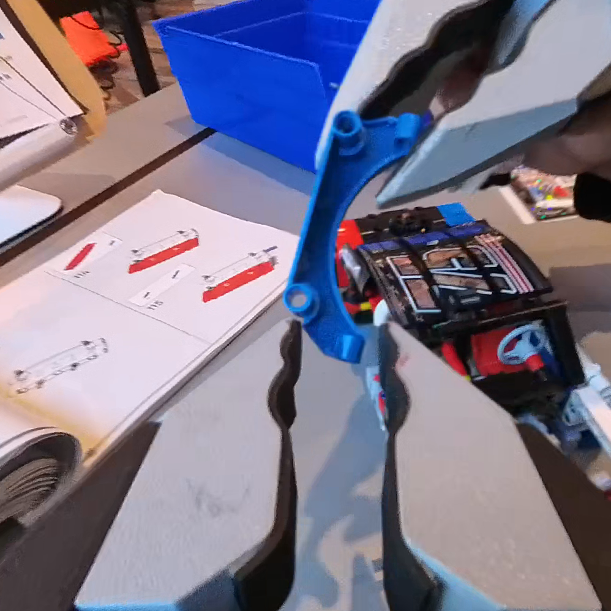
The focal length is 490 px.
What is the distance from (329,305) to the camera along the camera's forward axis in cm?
14.1

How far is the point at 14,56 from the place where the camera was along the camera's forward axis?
1.456ft

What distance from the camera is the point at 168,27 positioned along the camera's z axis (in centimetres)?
57.5

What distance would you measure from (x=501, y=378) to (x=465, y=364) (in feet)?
0.179

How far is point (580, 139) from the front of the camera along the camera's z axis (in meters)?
0.224

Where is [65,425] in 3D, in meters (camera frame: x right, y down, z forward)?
(-0.131, 0.070, 0.277)

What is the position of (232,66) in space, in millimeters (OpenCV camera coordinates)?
(-64, -219, 514)

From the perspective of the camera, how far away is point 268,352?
0.116 m

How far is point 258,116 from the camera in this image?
0.526 meters

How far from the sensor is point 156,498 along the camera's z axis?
7.7cm

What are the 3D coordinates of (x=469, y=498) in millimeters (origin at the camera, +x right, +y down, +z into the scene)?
(27, 31, 73)

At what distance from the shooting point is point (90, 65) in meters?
3.119

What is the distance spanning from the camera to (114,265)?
40.8 centimetres
